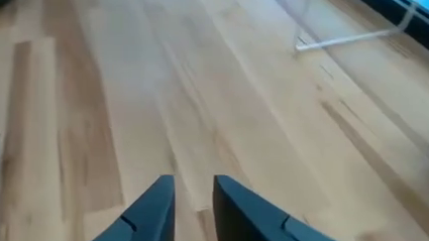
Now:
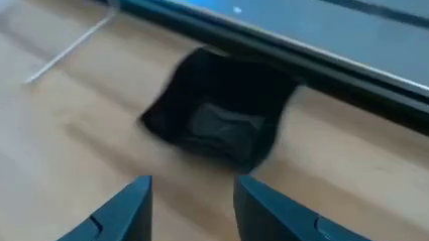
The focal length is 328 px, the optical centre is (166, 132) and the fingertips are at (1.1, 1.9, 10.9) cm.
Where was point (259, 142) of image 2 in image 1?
out of view
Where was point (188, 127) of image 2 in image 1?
out of view
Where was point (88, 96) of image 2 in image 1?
[352, 88]
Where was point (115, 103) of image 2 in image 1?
[377, 106]
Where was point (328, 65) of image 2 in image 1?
out of view
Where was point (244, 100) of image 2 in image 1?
out of view
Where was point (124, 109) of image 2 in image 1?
[387, 115]
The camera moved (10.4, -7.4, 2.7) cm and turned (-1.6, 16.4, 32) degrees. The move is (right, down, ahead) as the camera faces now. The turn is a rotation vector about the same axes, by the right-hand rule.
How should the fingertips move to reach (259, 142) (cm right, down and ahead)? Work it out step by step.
In image 1: out of view, so can't triangulate
Depth: about 22.4 cm
Right of the camera = (x - centre x) * depth / focal length = (259 - 166) * 22.4 / 328 = 6.4 cm
Down from the camera = (y - centre y) * depth / focal length = (142 - 132) * 22.4 / 328 = 0.7 cm
Offset = (right, down, depth) - fingertips = (6.4, 0.7, 22.4) - (1.1, 1.9, 10.9) = (5.3, -1.2, 11.5) cm
Between the fingers? no
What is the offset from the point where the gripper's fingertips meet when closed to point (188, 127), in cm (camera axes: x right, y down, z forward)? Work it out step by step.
In image 1: out of view, so can't triangulate
Depth: about 24.1 cm
Right of the camera = (x - centre x) * depth / focal length = (188 - 166) * 24.1 / 328 = 1.6 cm
Down from the camera = (y - centre y) * depth / focal length = (127 - 132) * 24.1 / 328 = -0.4 cm
Offset = (right, down, depth) - fingertips = (1.6, -0.4, 24.1) - (1.1, 1.9, 10.9) = (0.5, -2.3, 13.2) cm
Between the fingers? no
